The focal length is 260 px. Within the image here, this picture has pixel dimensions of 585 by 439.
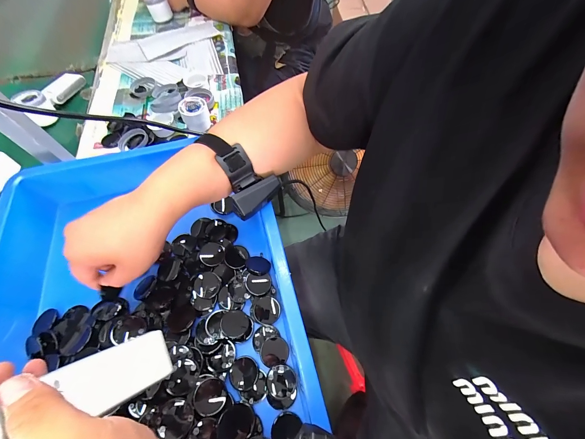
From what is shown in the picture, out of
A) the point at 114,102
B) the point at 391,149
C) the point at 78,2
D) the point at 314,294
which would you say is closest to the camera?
the point at 391,149

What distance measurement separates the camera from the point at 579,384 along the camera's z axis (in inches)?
6.49

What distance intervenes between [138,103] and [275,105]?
42.2 centimetres

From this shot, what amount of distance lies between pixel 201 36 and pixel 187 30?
0.06 m

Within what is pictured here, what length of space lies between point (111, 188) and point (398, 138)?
471mm

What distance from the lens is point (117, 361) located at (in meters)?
0.20

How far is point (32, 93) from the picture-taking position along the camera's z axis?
55.8 centimetres

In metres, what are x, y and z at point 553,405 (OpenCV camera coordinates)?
(0.182, 0.130, 0.179)

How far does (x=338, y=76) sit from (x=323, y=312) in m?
0.40

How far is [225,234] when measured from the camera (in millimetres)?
420

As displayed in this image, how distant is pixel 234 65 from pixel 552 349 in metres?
0.77

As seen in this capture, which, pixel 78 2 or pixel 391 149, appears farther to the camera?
pixel 78 2

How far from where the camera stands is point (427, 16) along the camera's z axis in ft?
0.66

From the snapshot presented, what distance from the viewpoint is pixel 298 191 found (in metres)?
1.04

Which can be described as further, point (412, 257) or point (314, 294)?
point (314, 294)

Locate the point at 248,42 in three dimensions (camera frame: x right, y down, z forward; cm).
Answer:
(-15.6, -63.1, 91.5)

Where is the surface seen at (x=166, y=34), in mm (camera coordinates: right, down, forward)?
(-349, -514, 709)

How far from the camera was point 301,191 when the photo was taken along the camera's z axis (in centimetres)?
103.7

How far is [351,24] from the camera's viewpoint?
332mm

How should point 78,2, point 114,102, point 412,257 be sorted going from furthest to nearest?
point 78,2 > point 114,102 > point 412,257

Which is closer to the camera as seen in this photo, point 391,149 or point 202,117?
point 391,149

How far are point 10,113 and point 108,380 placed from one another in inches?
16.32

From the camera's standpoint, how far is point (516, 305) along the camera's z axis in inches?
7.23
